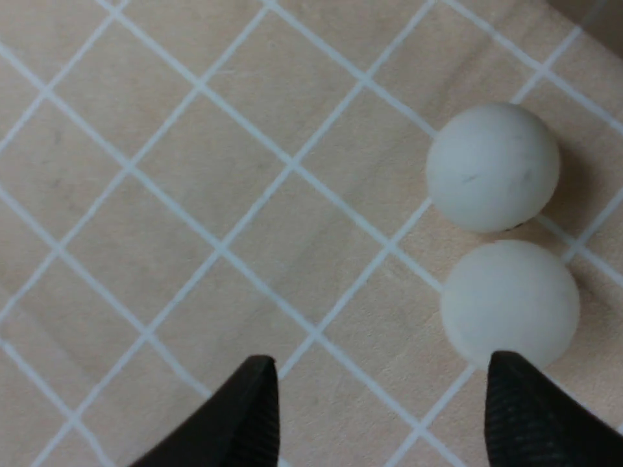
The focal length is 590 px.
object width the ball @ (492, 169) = 3.8 cm
